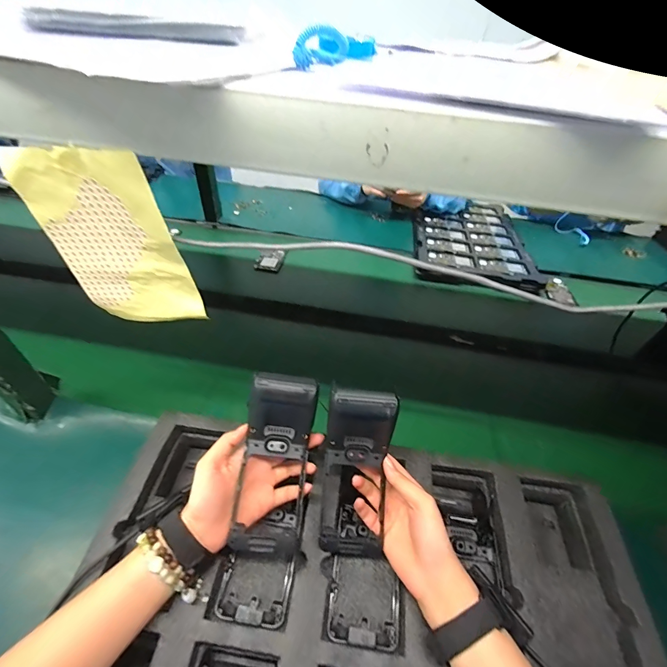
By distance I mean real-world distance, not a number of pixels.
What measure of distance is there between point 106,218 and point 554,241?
128.7cm

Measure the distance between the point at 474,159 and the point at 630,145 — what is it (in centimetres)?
8.9

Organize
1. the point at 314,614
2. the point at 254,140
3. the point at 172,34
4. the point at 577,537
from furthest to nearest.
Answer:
the point at 577,537 → the point at 172,34 → the point at 314,614 → the point at 254,140

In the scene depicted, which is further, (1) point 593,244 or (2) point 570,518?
(1) point 593,244

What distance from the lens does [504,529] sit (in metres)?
0.400

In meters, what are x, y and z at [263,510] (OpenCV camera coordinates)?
(-0.079, 0.198, 0.379)

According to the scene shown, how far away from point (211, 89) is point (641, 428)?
83.2 centimetres

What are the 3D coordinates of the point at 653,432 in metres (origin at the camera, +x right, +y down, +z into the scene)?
(0.573, 0.177, 0.606)

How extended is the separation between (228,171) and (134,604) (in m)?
1.458

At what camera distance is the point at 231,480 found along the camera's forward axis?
1.197ft

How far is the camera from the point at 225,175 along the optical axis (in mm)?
1406

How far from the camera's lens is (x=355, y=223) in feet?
3.747

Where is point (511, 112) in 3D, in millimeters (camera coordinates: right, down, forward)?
(105, -130, 200)

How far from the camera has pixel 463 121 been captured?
208 mm

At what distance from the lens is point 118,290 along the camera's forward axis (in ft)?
1.201

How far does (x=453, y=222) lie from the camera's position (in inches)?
44.35

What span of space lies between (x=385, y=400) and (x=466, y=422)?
33.5cm

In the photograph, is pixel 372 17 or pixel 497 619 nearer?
pixel 497 619

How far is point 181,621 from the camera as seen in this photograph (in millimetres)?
327

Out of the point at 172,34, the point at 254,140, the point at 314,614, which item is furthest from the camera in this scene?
the point at 172,34

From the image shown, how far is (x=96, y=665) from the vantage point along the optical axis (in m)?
0.278

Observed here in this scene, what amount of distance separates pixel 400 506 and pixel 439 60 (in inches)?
20.41

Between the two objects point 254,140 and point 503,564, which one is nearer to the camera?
point 254,140
